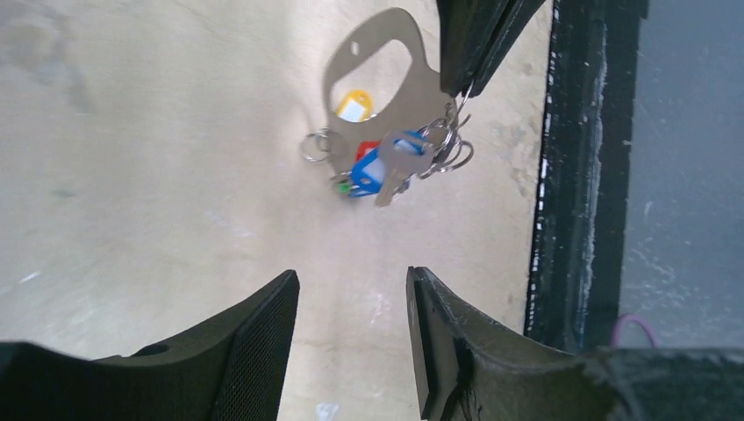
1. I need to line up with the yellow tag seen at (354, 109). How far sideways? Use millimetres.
10 millimetres to the left or so.
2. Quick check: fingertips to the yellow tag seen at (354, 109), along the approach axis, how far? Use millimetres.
184 millimetres from the fingertips.
